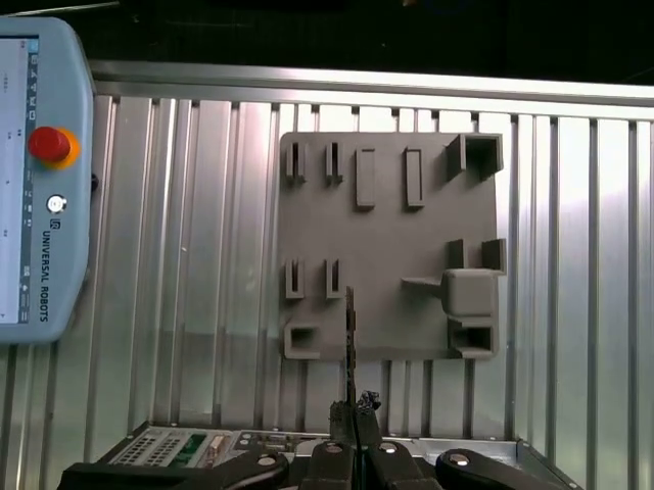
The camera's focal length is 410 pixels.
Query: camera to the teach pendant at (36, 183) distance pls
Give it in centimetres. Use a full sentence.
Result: Measured from the camera, the teach pendant at (36, 183) is 35.4 cm away.
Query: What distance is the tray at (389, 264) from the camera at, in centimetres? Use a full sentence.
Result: From where the picture was taken, the tray at (389, 264) is about 38.3 cm away.
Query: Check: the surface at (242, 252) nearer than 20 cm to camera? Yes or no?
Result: no
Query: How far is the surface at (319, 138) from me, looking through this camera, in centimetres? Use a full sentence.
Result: In this image, the depth of the surface at (319, 138) is roughly 39.0 cm.
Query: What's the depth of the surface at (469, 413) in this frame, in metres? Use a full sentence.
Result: The camera is separated from the surface at (469, 413) by 0.382 m.
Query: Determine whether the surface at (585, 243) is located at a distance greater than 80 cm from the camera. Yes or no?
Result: no
